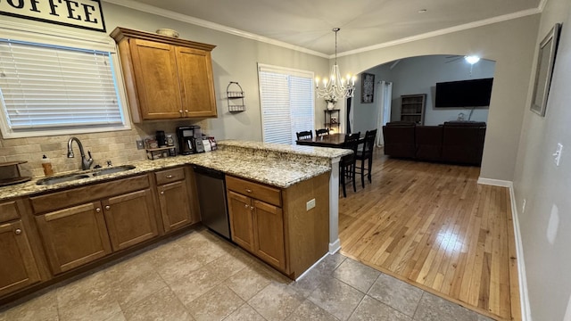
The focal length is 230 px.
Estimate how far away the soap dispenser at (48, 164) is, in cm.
219.5
